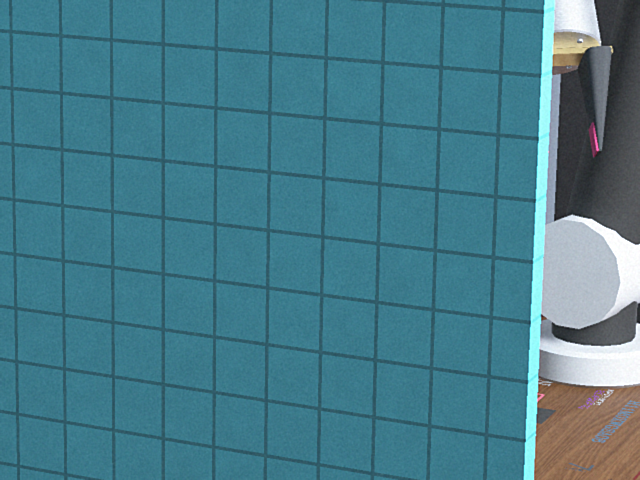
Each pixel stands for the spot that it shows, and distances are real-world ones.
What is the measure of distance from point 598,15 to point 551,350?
5.657 ft

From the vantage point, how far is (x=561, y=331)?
2.013 metres

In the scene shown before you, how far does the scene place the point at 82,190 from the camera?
1434mm

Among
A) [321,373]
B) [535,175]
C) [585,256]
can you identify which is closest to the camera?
[535,175]

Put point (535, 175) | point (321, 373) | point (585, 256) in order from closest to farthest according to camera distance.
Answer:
point (535, 175) < point (321, 373) < point (585, 256)

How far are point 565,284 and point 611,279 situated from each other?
0.050 metres

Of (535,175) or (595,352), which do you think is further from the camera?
(595,352)

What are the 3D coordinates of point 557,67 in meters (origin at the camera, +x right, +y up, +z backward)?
(0.203, 0.147, -1.766)

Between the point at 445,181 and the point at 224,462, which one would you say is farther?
the point at 224,462

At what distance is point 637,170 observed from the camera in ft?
6.376

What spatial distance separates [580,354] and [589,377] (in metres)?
0.024

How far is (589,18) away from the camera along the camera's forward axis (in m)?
1.725

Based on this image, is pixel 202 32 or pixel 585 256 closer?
pixel 202 32

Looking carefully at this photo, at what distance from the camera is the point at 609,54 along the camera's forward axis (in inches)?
67.95

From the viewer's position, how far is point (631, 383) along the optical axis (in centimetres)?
198.1

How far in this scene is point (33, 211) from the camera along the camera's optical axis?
57.24 inches

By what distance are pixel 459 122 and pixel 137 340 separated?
29.1cm

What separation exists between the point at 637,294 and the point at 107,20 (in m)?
0.771

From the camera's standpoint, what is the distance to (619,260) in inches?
76.56

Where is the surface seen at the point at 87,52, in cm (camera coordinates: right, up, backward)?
(-15.9, 12.8, -140.9)

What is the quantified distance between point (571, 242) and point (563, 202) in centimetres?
176.3

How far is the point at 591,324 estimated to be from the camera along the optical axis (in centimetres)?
196.9

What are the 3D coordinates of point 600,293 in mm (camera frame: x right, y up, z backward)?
(266, -51, -1957)
